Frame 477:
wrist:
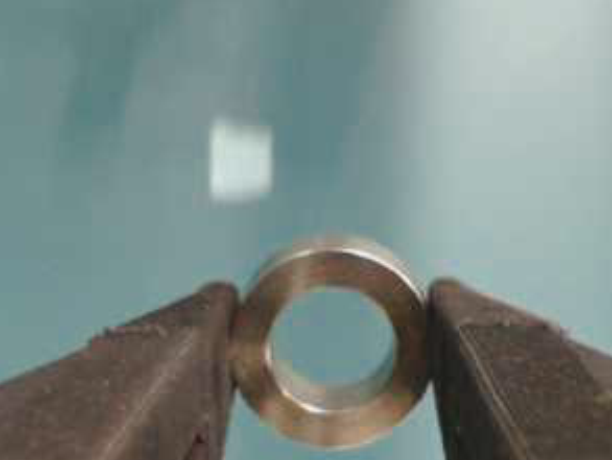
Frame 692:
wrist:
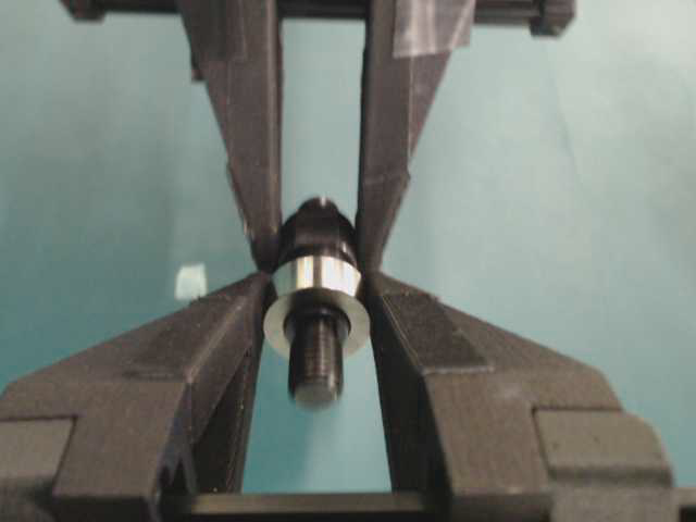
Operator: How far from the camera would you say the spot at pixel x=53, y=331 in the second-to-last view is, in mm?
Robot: 226
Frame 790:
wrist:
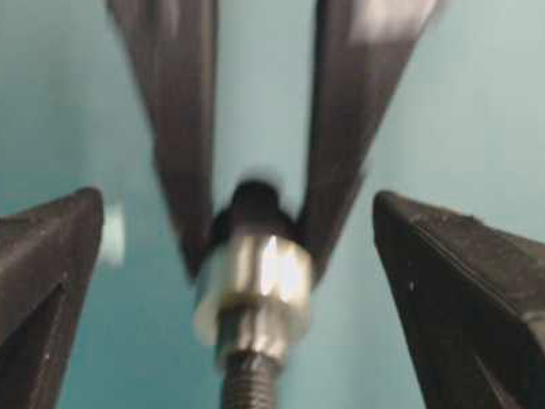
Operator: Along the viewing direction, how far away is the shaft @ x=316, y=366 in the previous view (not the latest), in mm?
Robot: 132
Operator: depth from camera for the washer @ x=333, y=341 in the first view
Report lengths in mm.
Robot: 232
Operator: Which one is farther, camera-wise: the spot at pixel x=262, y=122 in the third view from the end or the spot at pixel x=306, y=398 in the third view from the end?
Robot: spot at pixel x=262, y=122 in the third view from the end
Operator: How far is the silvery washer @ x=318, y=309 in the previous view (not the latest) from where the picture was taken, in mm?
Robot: 148
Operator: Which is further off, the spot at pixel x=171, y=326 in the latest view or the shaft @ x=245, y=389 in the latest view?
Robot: spot at pixel x=171, y=326 in the latest view
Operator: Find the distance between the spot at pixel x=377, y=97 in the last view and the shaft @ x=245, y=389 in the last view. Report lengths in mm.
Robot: 54
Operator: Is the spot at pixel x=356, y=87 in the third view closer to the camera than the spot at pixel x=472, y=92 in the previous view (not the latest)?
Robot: yes
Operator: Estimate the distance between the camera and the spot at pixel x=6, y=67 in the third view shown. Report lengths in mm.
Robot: 276
